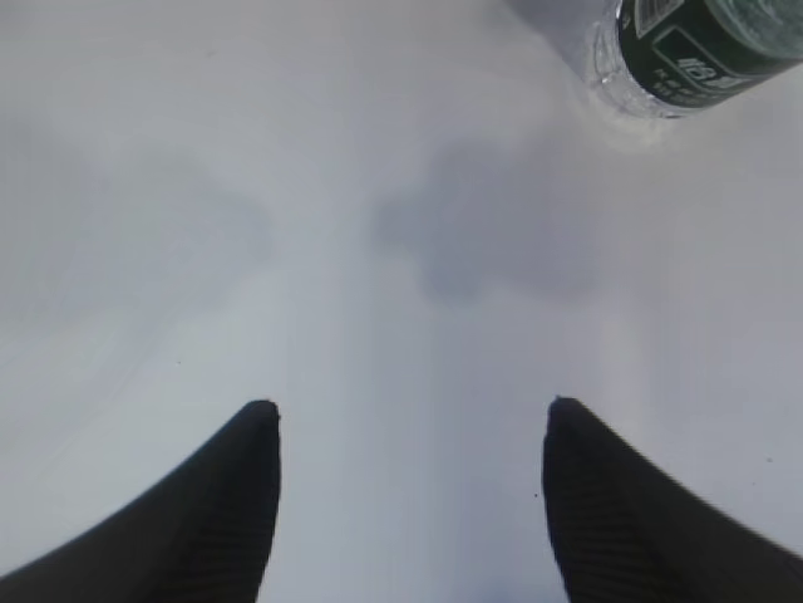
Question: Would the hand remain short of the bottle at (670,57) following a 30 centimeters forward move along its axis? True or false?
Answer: false

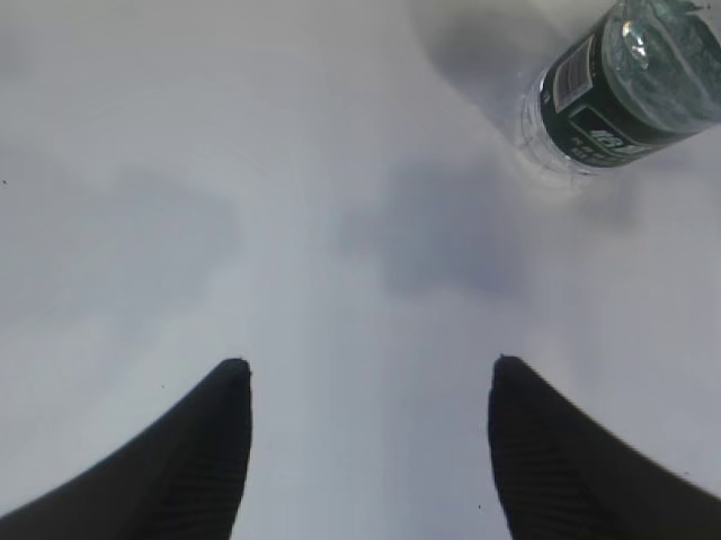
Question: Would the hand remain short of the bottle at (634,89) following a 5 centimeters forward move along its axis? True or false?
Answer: true

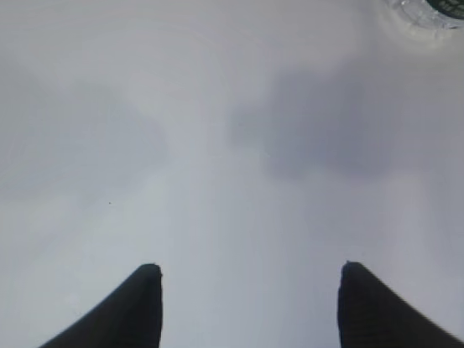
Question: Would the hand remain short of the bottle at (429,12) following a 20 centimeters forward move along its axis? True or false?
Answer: false

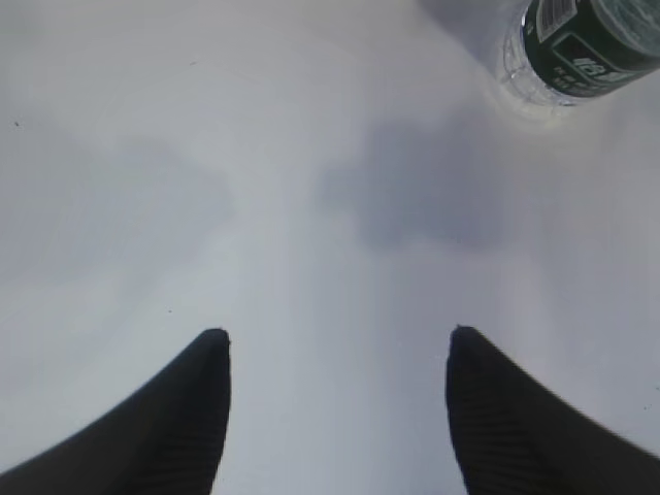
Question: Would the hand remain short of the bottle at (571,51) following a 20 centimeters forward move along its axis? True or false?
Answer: false

